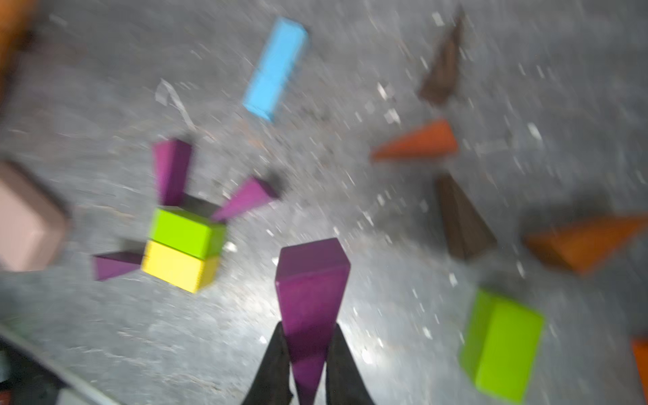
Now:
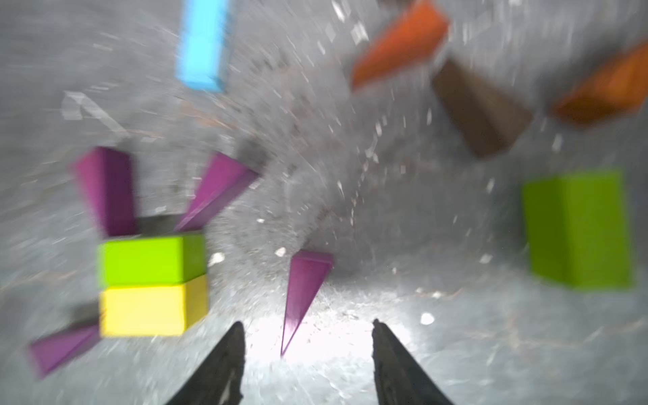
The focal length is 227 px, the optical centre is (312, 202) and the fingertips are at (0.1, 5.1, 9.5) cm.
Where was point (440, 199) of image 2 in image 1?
[409, 273]
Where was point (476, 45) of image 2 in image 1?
[484, 162]
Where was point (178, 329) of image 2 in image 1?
[191, 288]
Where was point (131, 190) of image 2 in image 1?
[186, 172]
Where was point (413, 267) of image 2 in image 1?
[370, 315]
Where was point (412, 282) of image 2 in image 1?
[364, 324]
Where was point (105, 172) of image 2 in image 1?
[173, 159]
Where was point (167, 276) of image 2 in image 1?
[194, 251]
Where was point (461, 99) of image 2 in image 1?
[448, 206]
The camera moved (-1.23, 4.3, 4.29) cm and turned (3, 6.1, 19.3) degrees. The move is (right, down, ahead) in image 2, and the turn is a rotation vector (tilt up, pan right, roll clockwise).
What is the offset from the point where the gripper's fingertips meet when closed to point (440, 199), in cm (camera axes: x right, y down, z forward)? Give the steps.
In image 1: (409, 273)
Lens distortion: small, but non-square pixels can throw off triangulation
Depth by eye ≈ 16.4 cm
Right of the camera = (x - centre x) × depth / focal length = (440 - 312) × 16.4 / 227 = 9.2 cm
Down from the camera = (y - centre y) × depth / focal length = (199 - 202) × 16.4 / 227 = -0.2 cm
Offset = (right, down, depth) - fingertips = (9.2, -0.2, 16.4) - (0.1, 5.1, 9.5) = (9.1, -5.3, 6.9) cm
Would closing now pinch that exact spot? no
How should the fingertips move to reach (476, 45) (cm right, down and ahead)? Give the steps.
In image 1: (484, 162)
Lens distortion: small, but non-square pixels can throw off triangulation
Depth by eye ≈ 16.8 cm
Right of the camera ≈ 12.2 cm
Down from the camera ≈ -10.9 cm
Offset = (right, down, depth) - fingertips = (12.2, -10.9, 16.8) - (0.1, 5.1, 9.5) = (12.1, -16.0, 7.3) cm
Would closing now pinch that exact spot? no
